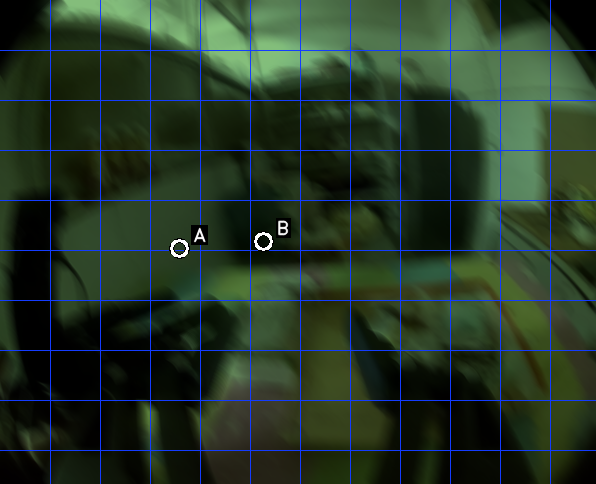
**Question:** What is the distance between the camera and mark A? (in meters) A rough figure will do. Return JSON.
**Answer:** {"answer_m": 0.74}

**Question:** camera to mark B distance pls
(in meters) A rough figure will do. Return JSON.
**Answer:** {"answer_m": 1.08}

